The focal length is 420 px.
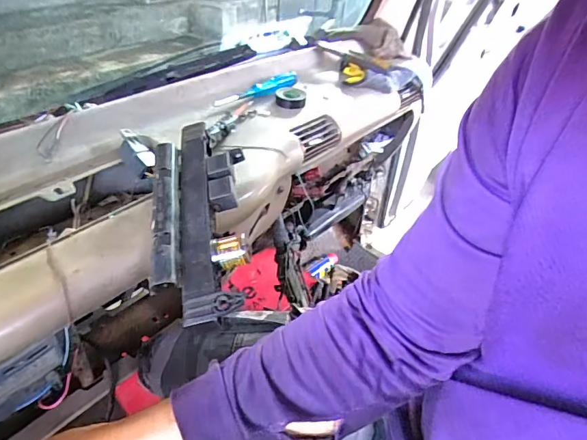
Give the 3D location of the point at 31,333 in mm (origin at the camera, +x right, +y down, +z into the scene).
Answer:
(-235, 102, 363)

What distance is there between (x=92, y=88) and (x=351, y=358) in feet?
6.460

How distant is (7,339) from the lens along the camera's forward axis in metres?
0.349

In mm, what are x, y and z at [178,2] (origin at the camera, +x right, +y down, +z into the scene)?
(-619, -1163, 2210)

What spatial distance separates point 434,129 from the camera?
5.327 ft

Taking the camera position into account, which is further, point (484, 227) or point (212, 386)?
point (212, 386)

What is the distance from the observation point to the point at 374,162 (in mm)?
1108

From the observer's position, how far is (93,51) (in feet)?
6.459

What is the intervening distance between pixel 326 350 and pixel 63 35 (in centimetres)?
208.2

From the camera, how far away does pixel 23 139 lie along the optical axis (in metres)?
0.505

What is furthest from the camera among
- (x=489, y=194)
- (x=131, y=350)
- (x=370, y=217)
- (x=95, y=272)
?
(x=370, y=217)

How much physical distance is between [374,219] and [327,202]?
447mm

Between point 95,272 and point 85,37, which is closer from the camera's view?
point 95,272

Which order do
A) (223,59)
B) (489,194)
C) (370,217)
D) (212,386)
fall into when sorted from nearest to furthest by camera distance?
(489,194)
(212,386)
(223,59)
(370,217)

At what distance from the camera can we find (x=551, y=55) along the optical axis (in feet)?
0.776

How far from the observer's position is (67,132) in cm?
53.5

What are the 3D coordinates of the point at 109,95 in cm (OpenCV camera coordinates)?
(-87.8, -59.1, 195.1)

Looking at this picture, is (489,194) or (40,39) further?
(40,39)

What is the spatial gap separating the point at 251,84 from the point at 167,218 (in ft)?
1.388

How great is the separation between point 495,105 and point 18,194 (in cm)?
50.4

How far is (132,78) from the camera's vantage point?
1975 mm

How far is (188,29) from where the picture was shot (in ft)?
7.956

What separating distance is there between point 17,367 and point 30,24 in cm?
190.7
